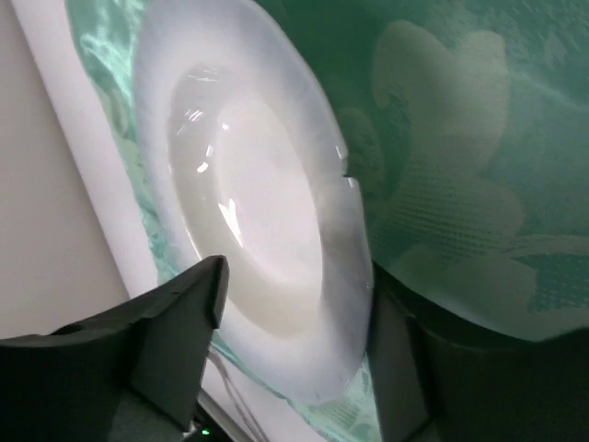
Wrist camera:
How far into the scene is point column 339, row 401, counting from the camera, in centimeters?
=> about 23.6 centimeters
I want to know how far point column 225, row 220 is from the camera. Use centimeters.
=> about 24.4 centimeters
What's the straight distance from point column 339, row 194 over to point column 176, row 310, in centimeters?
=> about 6.1 centimeters
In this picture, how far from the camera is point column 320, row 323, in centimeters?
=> about 16.2 centimeters
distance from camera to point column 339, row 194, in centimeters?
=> about 12.0 centimeters
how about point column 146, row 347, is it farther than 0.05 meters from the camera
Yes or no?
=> yes
